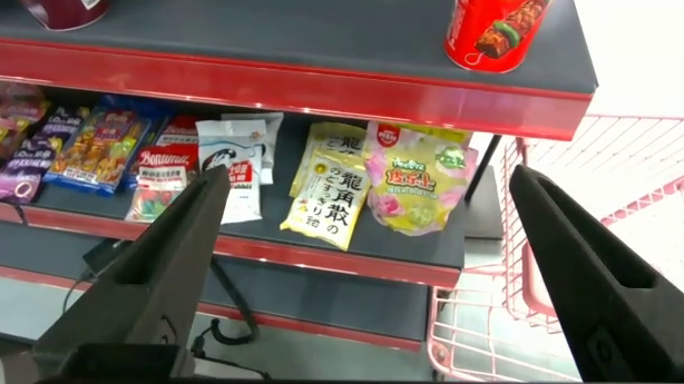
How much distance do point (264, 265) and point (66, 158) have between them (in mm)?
551

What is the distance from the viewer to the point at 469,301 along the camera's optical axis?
3.351 feet

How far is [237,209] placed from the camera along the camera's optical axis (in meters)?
0.69

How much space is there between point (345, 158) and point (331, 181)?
62mm

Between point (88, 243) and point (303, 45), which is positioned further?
point (88, 243)

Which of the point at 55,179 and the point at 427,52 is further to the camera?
the point at 55,179

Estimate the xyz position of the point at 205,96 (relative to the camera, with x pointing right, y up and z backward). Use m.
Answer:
(-0.124, 0.087, -0.330)

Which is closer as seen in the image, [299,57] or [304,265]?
[299,57]

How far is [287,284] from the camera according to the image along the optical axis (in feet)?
3.41

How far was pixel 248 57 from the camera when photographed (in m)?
0.31

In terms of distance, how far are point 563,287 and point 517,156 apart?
526 mm

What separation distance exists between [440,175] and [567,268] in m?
0.47

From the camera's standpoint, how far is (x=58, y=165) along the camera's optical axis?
28.96 inches

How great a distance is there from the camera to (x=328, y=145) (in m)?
0.76

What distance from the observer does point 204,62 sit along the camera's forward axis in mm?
314

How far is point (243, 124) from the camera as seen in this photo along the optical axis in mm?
742

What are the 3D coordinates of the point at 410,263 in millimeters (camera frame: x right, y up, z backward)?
(122, -128, -653)
